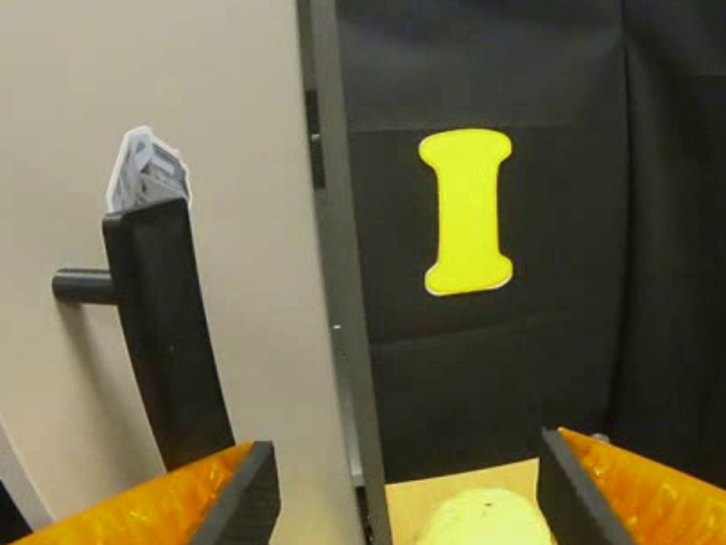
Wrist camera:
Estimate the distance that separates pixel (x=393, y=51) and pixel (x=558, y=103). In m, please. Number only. 0.343
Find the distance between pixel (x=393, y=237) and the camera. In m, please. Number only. 1.021
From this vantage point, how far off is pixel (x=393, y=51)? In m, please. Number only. 0.928
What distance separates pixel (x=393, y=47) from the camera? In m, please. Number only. 0.926
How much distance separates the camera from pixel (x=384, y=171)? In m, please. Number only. 0.983
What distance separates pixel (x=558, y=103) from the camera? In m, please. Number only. 1.011
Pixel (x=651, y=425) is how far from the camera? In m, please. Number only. 1.145
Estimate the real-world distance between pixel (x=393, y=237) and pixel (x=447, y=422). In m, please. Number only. 0.462
